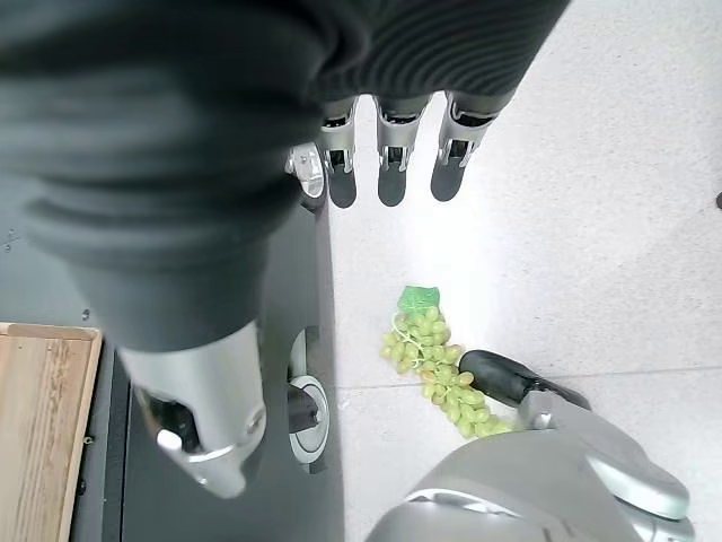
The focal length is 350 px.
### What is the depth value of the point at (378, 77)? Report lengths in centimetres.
Close to 7.5 cm.

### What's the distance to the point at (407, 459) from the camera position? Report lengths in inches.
Its depth is about 22.5 in.

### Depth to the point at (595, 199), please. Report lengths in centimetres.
That's 55.0 cm.

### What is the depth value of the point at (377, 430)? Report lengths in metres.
It's 0.597 m away.

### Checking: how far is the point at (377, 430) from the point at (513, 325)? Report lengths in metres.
Somewhere around 0.278 m.

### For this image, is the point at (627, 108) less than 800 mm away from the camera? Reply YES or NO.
YES.

